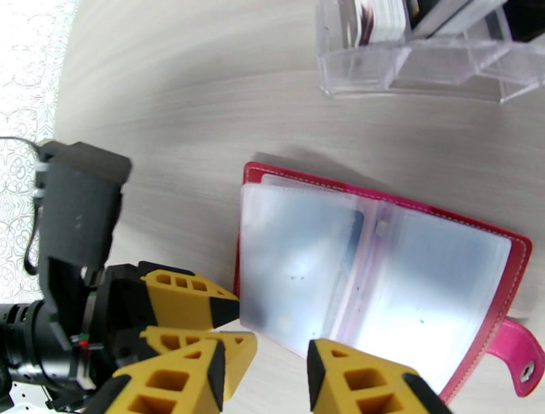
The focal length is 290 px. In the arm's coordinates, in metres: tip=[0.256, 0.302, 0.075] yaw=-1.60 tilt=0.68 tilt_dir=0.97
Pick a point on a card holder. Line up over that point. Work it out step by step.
Card holder: at (415, 285)
Where the gripper would land: (338, 296)
Gap right in the image ≈ 0.038 m
Gap up in the image ≈ 0.010 m
Image right, in the arm's axes = (cos(yaw), sin(yaw)) = (cos(-1.60), sin(-1.60)) = (-0.029, -1.000)
Image up, in the arm's axes = (-sin(yaw), cos(yaw)) = (1.000, -0.029)
Move = gap right × image right + gap up × image up = 0.038 × (-0.029, -1.000) + 0.010 × (1.000, -0.029) = (0.009, -0.038) m
New position = tip + move = (0.256, 0.302) + (0.009, -0.038) = (0.265, 0.264) m
Length of the move = √(0.009² + (-0.038)²) = 0.039 m
Lined up before moving (within 0.02 m)? 0.039 ≥ 0.02, so no
